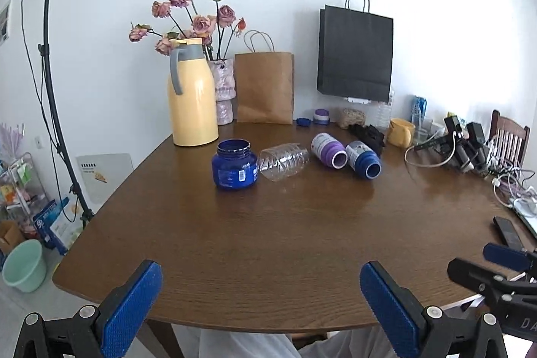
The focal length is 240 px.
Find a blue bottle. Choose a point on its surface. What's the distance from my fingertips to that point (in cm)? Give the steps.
Where the fingertips would meet: pixel (259, 254), depth ≈ 13.1 cm
Blue bottle: pixel (235, 163), depth ≈ 41.0 cm
Ahead = object depth - fingertip depth = 41.0 - 13.1 = 27.9 cm
Right of the fingertips ≈ -4.2 cm
Down from the fingertips ≈ -8.7 cm
Total distance = √(ahead² + right² + down²) = √(27.9² + (-4.2)² + (-8.7)²) = 29.5 cm
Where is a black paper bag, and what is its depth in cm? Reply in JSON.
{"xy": [356, 41], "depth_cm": 60.0}
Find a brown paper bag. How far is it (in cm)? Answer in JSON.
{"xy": [262, 76], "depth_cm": 73.7}
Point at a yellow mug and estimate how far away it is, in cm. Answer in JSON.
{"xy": [400, 133], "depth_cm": 63.4}
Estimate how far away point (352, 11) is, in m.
0.547
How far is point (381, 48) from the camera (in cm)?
59.5
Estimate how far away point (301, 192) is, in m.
0.439
